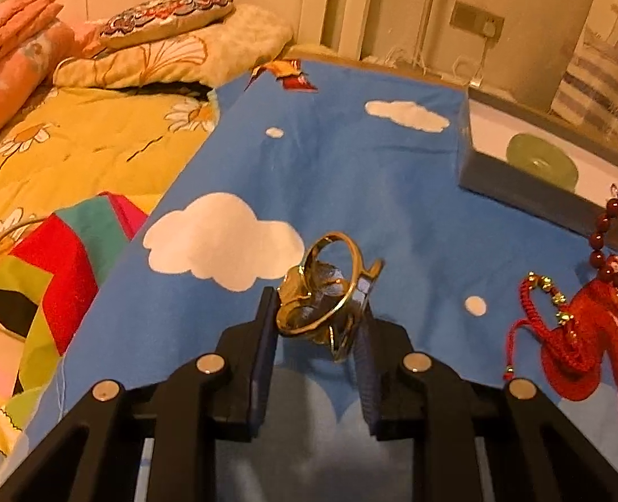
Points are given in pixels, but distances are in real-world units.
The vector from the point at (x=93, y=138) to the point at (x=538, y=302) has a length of 66.5cm.
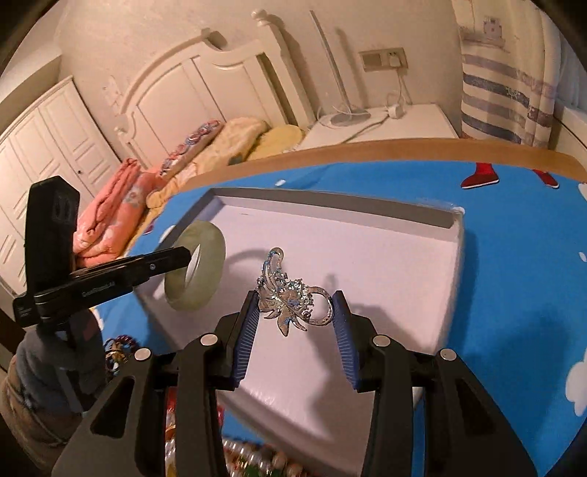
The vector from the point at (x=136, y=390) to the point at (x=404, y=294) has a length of 15.1cm.
